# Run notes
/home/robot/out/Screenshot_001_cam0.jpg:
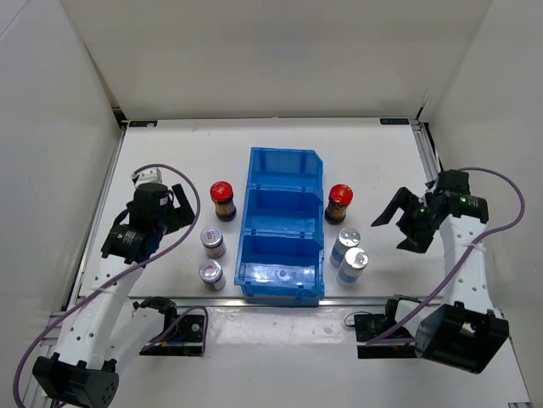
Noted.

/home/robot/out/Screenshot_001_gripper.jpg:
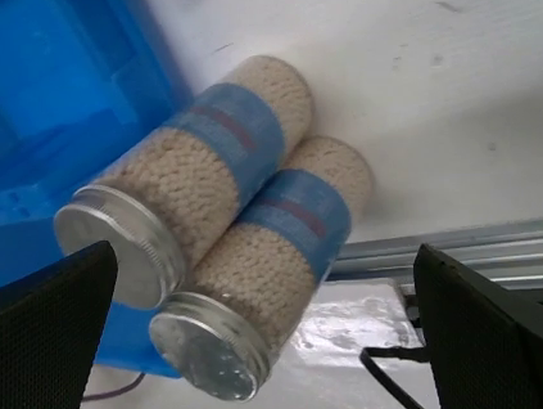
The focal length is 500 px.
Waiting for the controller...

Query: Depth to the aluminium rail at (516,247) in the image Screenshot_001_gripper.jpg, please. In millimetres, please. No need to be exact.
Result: 294 millimeters
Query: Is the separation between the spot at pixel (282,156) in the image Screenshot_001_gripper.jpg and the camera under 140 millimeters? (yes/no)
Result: No
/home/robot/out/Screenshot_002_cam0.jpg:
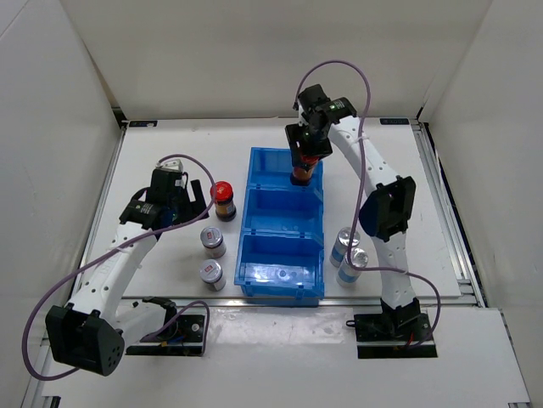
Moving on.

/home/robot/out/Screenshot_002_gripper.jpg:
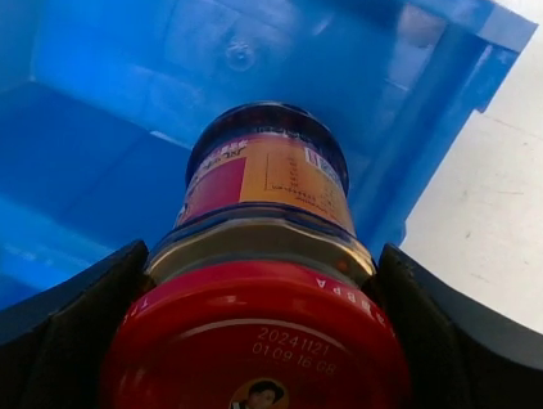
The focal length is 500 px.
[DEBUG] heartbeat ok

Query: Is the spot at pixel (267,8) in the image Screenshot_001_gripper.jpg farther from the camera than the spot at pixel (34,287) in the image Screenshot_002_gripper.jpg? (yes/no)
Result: No
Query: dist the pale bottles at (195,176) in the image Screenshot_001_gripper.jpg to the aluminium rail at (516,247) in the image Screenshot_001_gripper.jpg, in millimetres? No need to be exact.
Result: 197 millimeters
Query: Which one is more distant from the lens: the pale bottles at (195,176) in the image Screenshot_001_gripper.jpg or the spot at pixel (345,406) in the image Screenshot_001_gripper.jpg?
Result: The spot at pixel (345,406) in the image Screenshot_001_gripper.jpg
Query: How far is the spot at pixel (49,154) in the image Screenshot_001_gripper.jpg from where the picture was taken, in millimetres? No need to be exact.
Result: 339 millimeters
